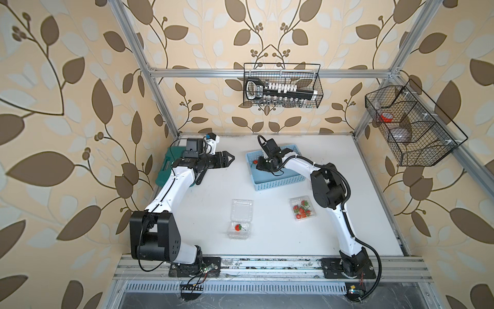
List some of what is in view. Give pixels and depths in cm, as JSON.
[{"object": "strawberry in left clamshell", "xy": [238, 227], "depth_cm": 84.1}, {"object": "red tape roll", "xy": [382, 119], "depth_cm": 83.7}, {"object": "black white tool set", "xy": [256, 89], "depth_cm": 86.0}, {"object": "aluminium frame post", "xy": [117, 5], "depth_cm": 72.8}]
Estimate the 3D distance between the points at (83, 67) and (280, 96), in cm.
72.8
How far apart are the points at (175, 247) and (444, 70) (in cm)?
105.7
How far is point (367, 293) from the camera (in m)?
0.695
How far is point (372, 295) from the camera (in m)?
0.695
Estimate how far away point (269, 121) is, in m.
1.208
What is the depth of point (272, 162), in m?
0.803
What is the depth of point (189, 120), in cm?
120.4
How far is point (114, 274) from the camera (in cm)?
74.7
